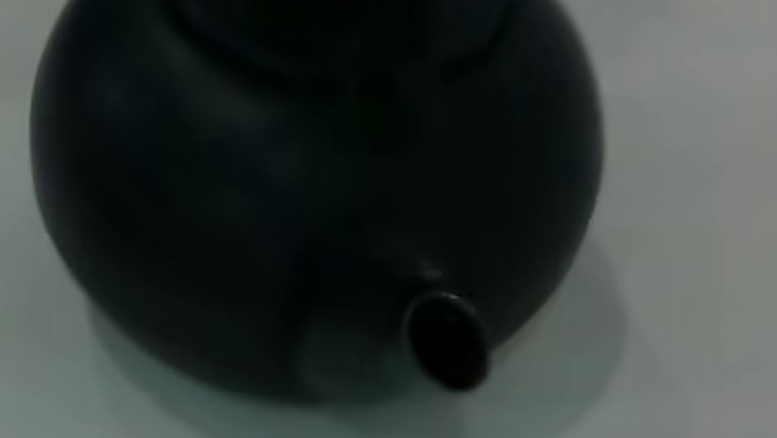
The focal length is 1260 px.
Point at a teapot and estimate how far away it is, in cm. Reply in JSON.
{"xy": [313, 159], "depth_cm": 25.1}
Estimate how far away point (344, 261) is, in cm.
24.6
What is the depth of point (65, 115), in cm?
27.9
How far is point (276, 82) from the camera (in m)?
0.25
